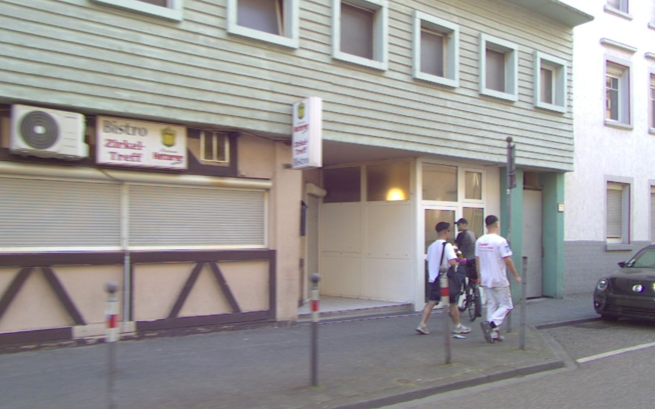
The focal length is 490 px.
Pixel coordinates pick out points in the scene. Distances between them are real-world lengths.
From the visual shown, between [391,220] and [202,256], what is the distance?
4.46m

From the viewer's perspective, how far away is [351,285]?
1057 centimetres

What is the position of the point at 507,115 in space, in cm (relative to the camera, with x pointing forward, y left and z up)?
(1110, -385, 183)

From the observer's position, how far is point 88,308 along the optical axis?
6.05m

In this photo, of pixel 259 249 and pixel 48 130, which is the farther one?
pixel 259 249

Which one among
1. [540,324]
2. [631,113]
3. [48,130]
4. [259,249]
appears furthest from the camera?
[631,113]

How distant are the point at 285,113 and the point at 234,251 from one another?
7.22ft

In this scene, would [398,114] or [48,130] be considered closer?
[48,130]

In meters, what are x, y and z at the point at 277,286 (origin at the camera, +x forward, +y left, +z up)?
(7.75, 0.81, -1.27)

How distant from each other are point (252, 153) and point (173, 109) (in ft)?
4.87

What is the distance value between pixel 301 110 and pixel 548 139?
7054 millimetres

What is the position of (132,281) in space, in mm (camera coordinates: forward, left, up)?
(6386, 2653, -999)

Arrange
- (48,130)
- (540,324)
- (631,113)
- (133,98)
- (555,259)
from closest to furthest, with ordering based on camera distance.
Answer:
(48,130)
(133,98)
(540,324)
(555,259)
(631,113)

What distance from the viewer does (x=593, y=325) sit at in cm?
916

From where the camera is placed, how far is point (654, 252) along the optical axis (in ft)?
32.4

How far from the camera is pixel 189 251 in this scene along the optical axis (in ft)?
22.8

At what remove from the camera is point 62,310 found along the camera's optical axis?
5809mm

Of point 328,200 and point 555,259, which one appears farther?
point 555,259

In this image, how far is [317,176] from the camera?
36.4ft

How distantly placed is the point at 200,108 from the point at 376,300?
545cm

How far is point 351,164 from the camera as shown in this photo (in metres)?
10.6

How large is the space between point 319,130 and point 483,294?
11.4 feet

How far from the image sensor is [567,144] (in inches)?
491
